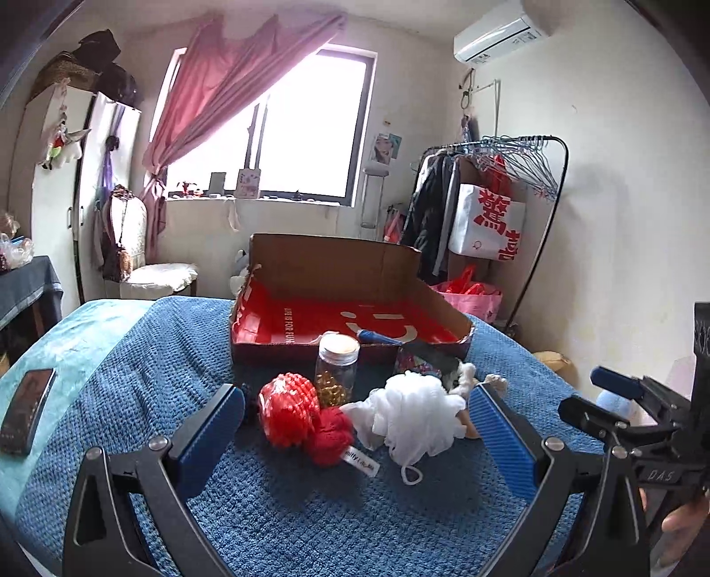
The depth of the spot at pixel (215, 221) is 1.767 meters.
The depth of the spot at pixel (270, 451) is 0.221 meters.
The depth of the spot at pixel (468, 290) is 1.071 meters.
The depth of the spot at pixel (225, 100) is 1.398 meters.
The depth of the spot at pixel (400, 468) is 0.223 meters.
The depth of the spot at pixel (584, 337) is 0.788 meters.
